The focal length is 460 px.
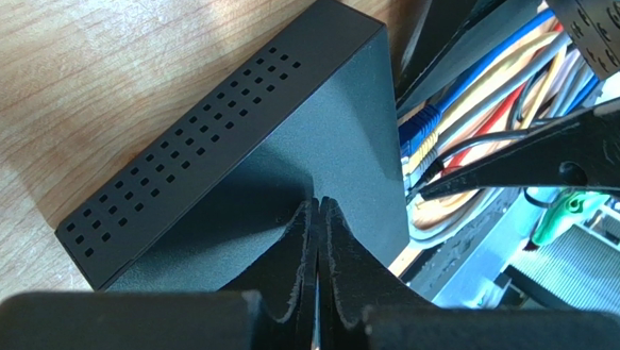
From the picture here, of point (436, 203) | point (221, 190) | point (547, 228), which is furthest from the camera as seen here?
point (547, 228)

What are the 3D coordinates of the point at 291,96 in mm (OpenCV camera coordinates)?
(-5, -21, 120)

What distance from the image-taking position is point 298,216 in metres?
0.123

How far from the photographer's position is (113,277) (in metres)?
0.105

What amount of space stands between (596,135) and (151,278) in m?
0.116

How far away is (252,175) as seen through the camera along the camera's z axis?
0.120m

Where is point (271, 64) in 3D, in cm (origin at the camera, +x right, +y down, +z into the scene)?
(-1.1, -3.1, 12.7)

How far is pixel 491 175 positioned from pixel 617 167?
0.162ft

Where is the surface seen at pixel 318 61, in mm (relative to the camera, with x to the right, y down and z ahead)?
(2, -31, 124)

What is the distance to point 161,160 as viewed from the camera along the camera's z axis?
4.66 inches

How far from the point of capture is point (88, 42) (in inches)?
3.75

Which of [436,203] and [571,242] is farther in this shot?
[571,242]

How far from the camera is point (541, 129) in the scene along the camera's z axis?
0.135m

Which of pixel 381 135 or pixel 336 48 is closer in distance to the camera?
pixel 336 48

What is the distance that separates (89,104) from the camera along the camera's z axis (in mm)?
104

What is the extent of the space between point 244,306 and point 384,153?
0.141 m

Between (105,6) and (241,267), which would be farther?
(241,267)

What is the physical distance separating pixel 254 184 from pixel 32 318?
0.295ft

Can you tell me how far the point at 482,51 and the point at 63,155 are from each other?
15.0cm

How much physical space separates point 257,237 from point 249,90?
44mm

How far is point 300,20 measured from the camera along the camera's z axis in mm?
133

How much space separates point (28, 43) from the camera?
0.087m

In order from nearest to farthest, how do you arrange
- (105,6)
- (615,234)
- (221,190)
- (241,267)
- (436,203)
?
(105,6)
(221,190)
(241,267)
(436,203)
(615,234)
